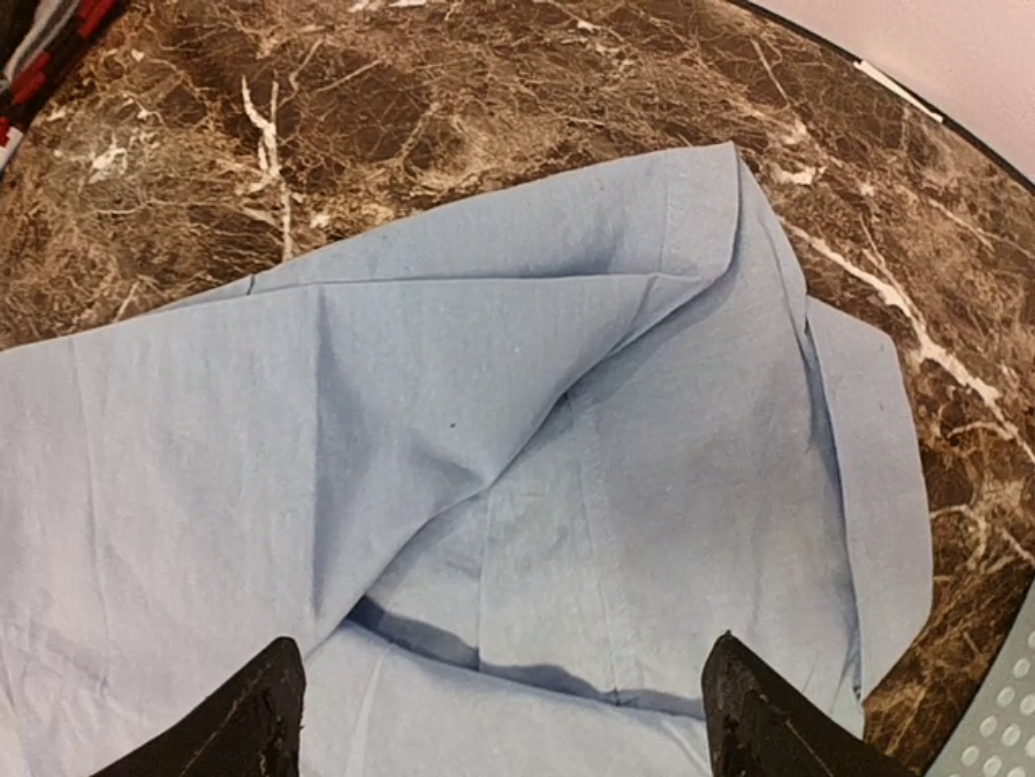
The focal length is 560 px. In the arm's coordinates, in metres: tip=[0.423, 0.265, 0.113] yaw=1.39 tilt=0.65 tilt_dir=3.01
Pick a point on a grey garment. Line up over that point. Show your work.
Grey garment: pixel (547, 428)
Where the gripper would land: (516, 593)
Error right in the image: about 0.012 m
Error up in the image: about 0.058 m
Image right, in the arm's axes = (cos(yaw), sin(yaw)) = (cos(1.39), sin(1.39)) = (0.180, 0.984)
Image up, in the arm's axes = (-sin(yaw), cos(yaw)) = (-0.984, 0.180)
Move = error right * image right + error up * image up = 0.012 * (0.180, 0.984) + 0.058 * (-0.984, 0.180) = (-0.055, 0.022) m
Target = tip + move = (0.423, 0.265) + (-0.055, 0.022) = (0.368, 0.287) m
Length of the move = sqrt((-0.055)^2 + 0.022^2) = 0.059 m
Lined up to begin with (within 0.02 m)? 0.059 >= 0.02, so no
